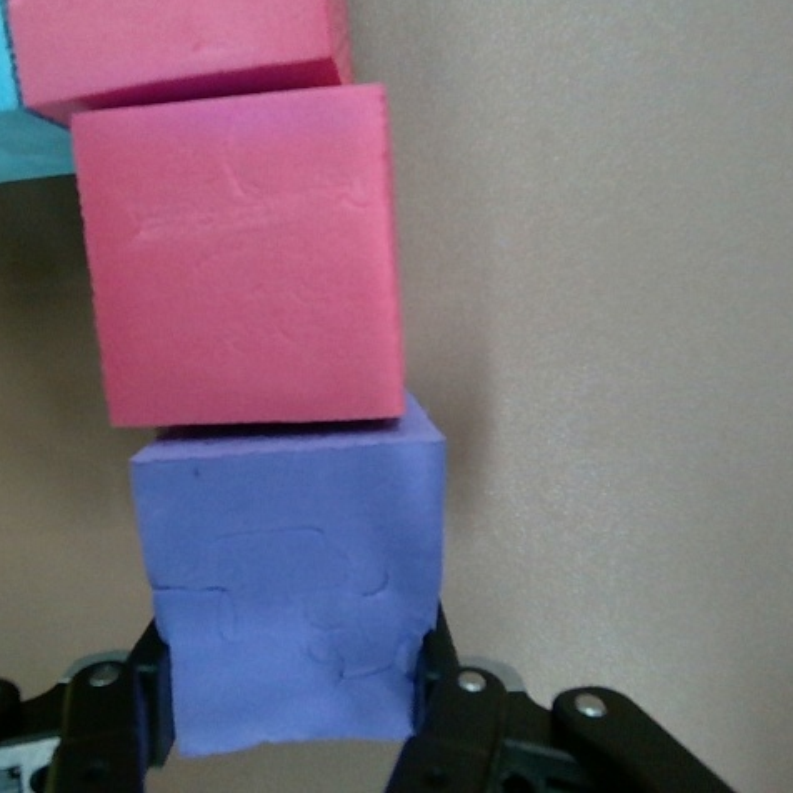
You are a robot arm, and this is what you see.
(1) Checking: how far is the purple block located at (x=294, y=543) from my camera right now? Answer in cm.
Solution: 12.4 centimetres.
(2) What's the purple block located at (x=294, y=543)'s width? Answer in cm.
Solution: 5.6 centimetres.
